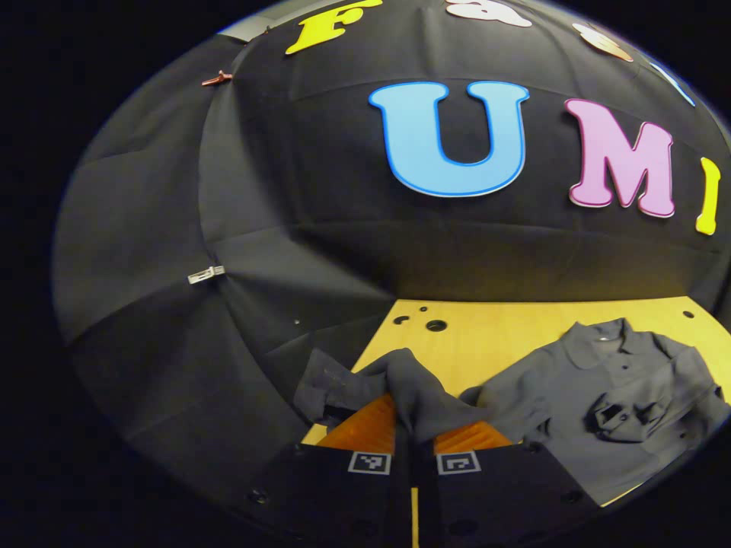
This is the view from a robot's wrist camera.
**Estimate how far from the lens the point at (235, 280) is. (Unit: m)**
0.660 m.

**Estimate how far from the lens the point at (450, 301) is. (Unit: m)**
0.656 m.

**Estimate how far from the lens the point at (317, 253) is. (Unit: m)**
0.677 m.

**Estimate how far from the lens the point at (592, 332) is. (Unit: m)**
0.360 m.

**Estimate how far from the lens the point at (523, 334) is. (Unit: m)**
0.452 m.

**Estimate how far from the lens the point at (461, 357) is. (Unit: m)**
0.435 m.

